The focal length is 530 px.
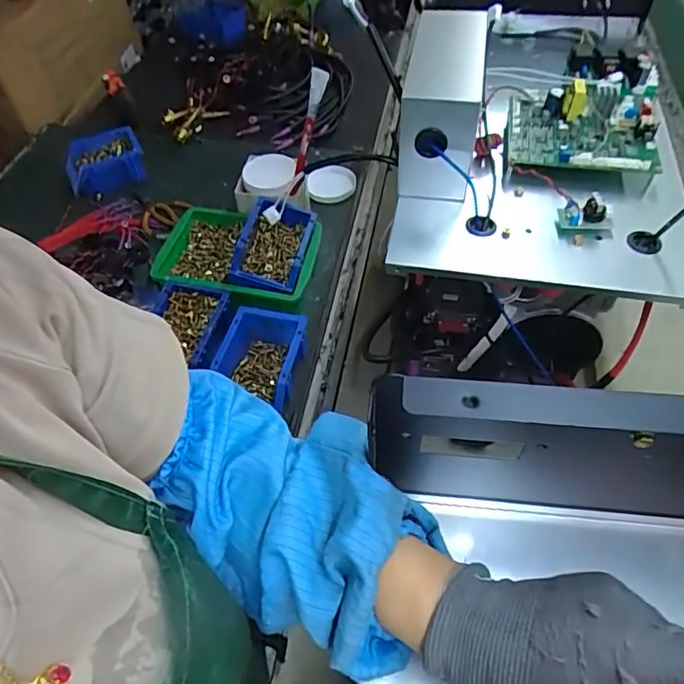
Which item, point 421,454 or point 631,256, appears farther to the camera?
point 631,256

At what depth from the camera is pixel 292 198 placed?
866mm

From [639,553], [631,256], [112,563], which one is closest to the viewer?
[112,563]

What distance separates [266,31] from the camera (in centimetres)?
128.9

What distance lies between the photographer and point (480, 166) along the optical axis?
23.89 inches

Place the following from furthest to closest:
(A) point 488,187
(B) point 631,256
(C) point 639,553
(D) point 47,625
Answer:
(A) point 488,187, (B) point 631,256, (C) point 639,553, (D) point 47,625

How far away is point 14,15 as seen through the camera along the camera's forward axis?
1.135 meters

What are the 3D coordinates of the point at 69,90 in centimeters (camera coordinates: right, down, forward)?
(-63.0, -58.2, 122.3)

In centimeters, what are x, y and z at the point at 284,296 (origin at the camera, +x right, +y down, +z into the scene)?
(-8.8, -7.0, 80.3)

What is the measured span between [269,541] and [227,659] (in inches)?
2.48

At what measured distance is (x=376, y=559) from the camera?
0.253 m

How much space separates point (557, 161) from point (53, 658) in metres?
0.589

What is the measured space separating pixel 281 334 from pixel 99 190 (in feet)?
1.818

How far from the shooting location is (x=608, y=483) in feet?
1.011

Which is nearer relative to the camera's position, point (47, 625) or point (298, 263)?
point (47, 625)

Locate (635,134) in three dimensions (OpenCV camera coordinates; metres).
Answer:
(0.320, -0.227, 0.577)

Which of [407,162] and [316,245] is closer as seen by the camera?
[407,162]

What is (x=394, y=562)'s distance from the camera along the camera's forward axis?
28.2cm

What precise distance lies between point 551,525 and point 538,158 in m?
0.395

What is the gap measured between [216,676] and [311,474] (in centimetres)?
10.9

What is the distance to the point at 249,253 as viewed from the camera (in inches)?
33.25

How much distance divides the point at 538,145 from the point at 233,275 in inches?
18.49

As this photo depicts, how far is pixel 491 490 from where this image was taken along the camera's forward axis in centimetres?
33.3
